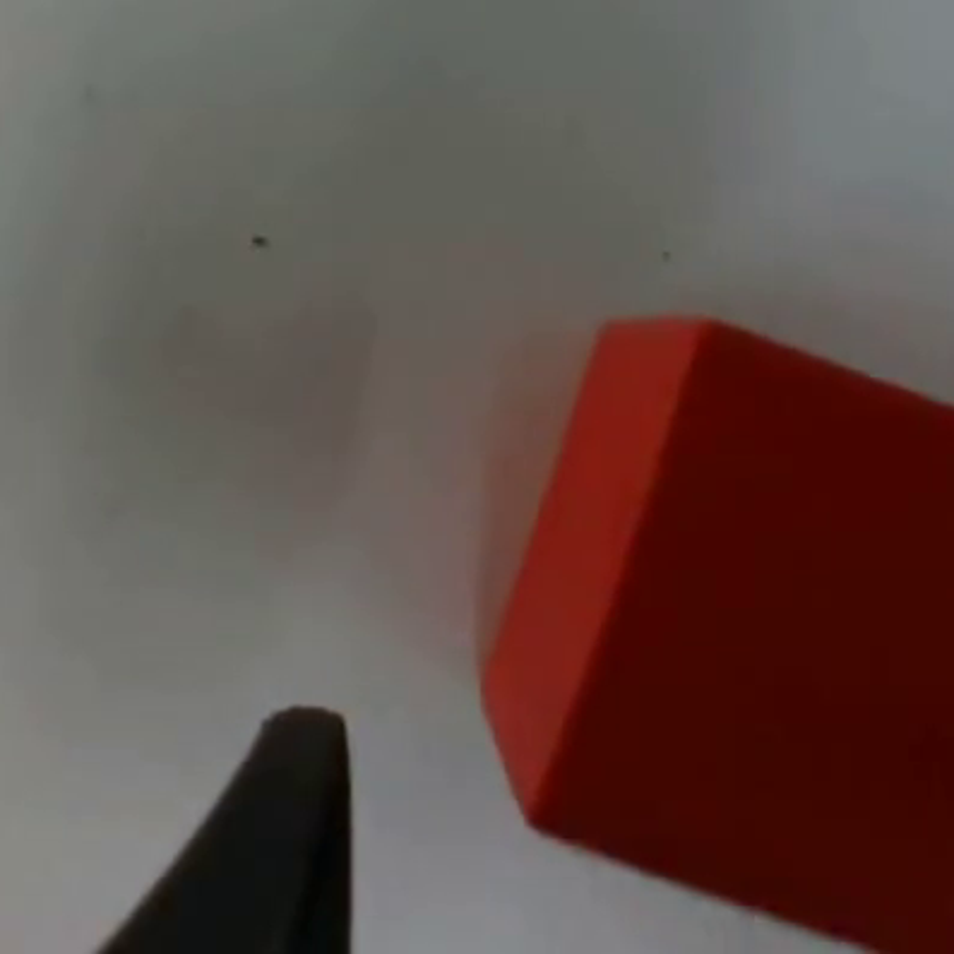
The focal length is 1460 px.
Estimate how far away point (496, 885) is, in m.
0.176
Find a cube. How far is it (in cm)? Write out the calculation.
Location: (827, 642)
Edges: (736, 899), (914, 394)
Span in the image = √((914 − 736)² + (899 − 394)²) = 535 px
Real span ≈ 4.6 cm
Depth = focal length × real span / span in the image = 1460 × 4.6 / 535 = 12.6 cm
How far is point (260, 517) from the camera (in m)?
0.176
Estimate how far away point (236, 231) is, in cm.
17.6
